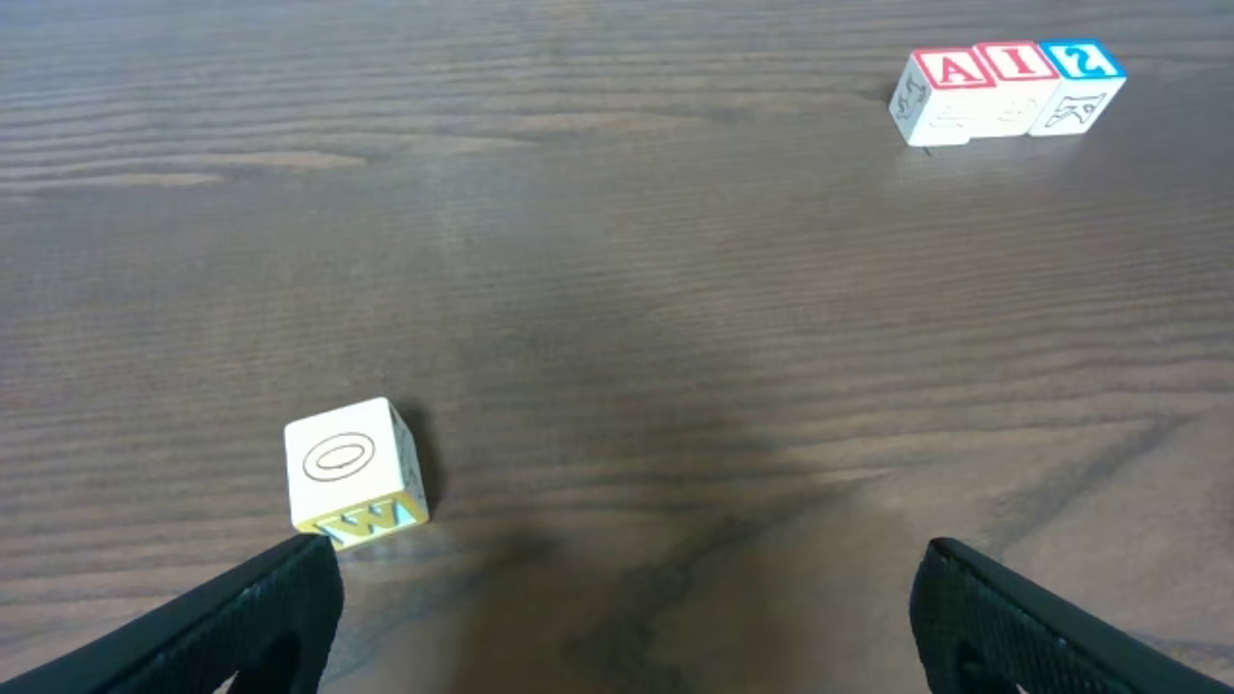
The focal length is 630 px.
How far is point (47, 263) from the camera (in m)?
0.24
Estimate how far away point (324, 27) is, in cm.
33.3
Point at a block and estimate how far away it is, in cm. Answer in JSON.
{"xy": [353, 465], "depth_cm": 16.9}
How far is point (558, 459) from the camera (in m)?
0.20
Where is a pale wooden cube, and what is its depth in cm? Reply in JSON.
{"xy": [939, 106], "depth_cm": 27.2}
